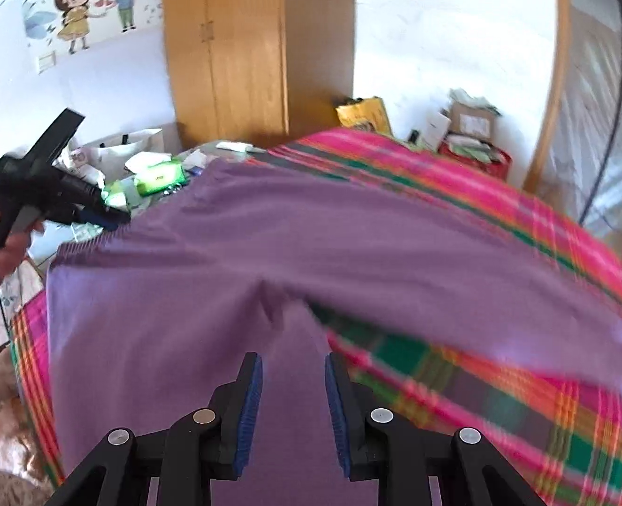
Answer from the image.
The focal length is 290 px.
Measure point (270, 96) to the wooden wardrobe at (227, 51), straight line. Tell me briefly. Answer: They're about 30.6 centimetres apart.
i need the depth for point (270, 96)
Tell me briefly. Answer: I'd say 102.5 centimetres.
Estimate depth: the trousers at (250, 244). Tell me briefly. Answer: I'd estimate 27.7 centimetres.
